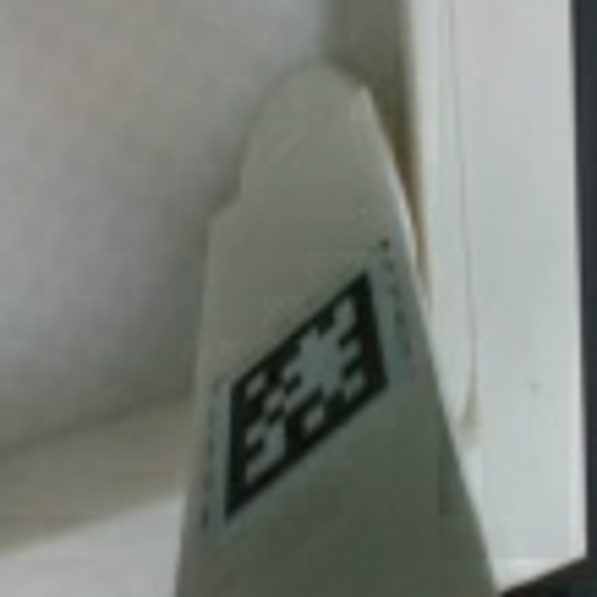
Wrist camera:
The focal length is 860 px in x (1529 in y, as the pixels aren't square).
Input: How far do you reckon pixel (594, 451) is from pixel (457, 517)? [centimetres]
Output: 13.6
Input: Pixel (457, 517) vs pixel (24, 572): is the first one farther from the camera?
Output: No.
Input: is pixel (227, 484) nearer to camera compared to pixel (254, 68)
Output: Yes.
